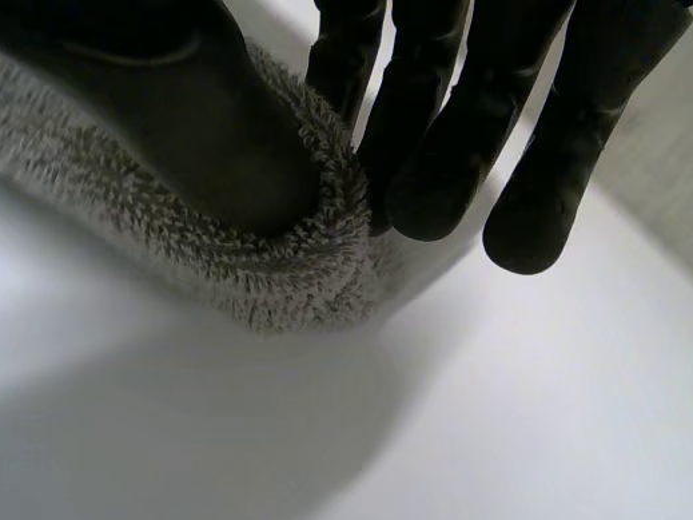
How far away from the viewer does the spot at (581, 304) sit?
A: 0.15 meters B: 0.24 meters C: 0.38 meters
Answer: C
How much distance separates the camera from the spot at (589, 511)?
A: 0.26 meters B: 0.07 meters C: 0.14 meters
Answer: A
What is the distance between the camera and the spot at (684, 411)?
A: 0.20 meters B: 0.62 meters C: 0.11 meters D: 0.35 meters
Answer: D
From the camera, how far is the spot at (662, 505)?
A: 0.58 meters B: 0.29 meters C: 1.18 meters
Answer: B
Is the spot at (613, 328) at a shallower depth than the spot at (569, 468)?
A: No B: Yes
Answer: A
